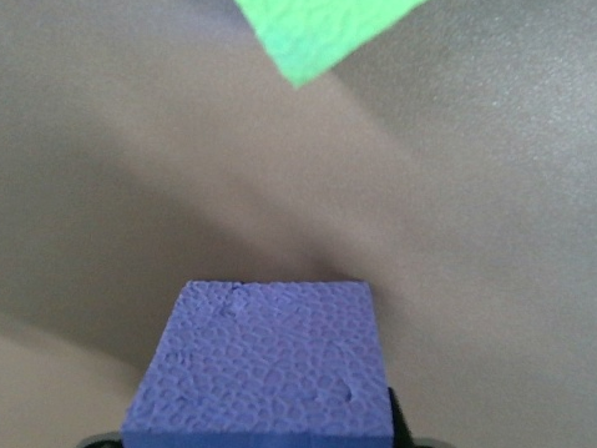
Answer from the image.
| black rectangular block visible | no |
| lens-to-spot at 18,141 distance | 14.1 cm |
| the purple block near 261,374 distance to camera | 11.7 cm |
